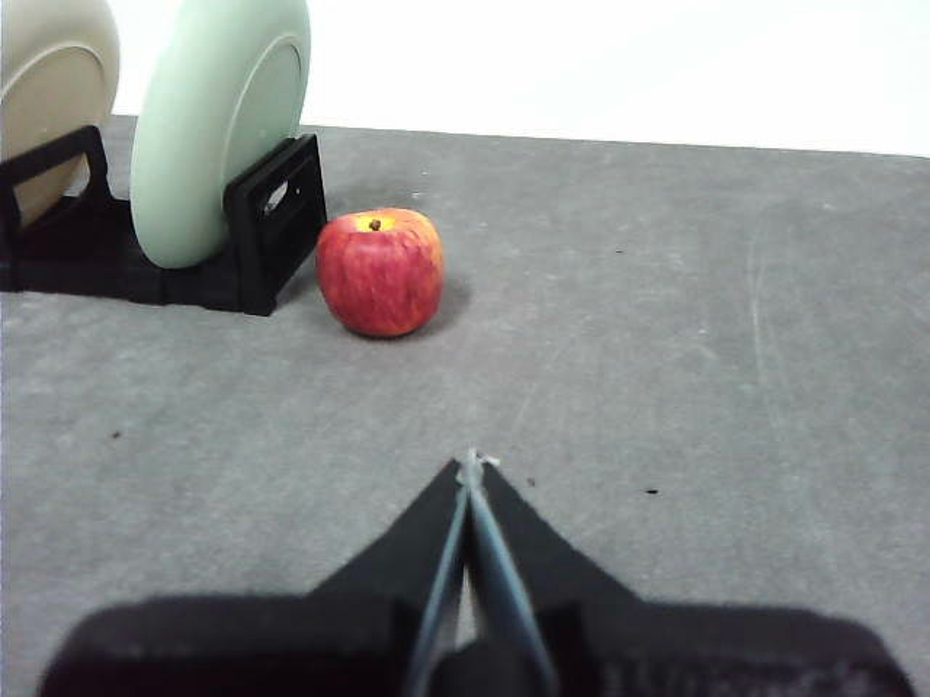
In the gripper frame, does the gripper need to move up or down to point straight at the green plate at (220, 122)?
Up.
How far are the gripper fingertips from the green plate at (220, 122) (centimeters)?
27 cm.
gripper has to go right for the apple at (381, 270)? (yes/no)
No.
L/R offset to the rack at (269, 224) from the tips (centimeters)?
12 cm to the left.
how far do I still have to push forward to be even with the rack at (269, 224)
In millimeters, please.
282 mm.
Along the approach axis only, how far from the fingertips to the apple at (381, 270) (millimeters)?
221 mm.
